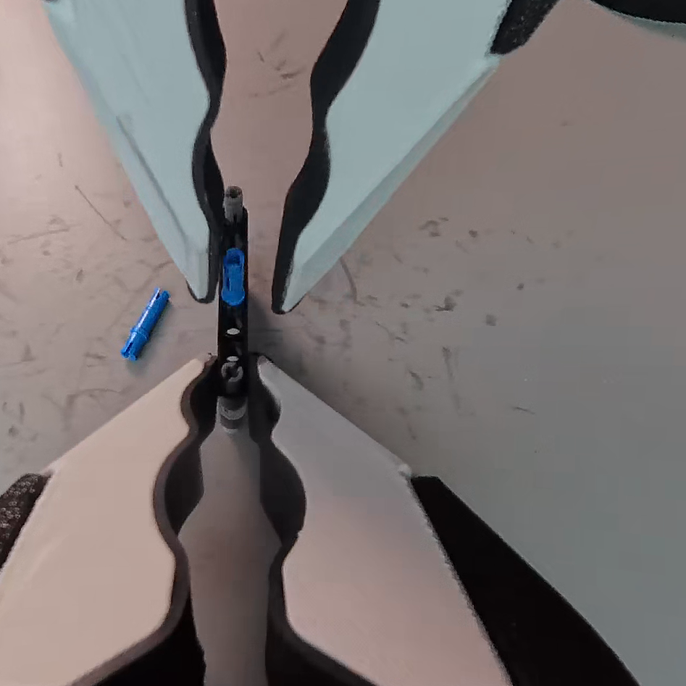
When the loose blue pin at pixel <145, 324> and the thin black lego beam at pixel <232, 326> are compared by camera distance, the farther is the loose blue pin.
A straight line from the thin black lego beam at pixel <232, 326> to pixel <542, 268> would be 11.2 centimetres long.
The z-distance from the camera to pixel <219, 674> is 13.4 centimetres.
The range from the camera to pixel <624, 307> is 20.8 centimetres.
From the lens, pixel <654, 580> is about 17.0 centimetres away.
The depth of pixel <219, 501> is 15.4 centimetres.
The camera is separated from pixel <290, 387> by 12.1 centimetres.
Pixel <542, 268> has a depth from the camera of 21.0 centimetres.
